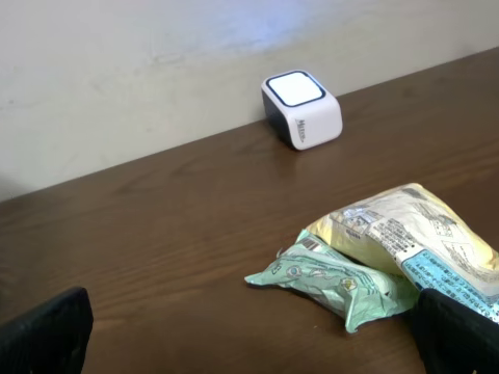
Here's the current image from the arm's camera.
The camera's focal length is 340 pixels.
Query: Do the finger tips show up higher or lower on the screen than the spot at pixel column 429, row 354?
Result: higher
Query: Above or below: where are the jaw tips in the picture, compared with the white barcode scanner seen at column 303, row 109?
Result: below
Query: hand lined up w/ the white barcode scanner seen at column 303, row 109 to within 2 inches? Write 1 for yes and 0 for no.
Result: 0
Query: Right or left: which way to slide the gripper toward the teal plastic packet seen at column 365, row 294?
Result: right
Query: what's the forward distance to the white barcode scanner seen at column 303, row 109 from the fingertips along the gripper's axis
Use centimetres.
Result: about 41 centimetres
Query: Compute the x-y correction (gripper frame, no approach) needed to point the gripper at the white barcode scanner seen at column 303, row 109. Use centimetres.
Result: right 8 centimetres, down 4 centimetres
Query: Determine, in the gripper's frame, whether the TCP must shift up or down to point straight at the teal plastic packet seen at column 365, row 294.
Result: down
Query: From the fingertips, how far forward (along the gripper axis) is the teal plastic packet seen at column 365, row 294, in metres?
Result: about 0.11 metres
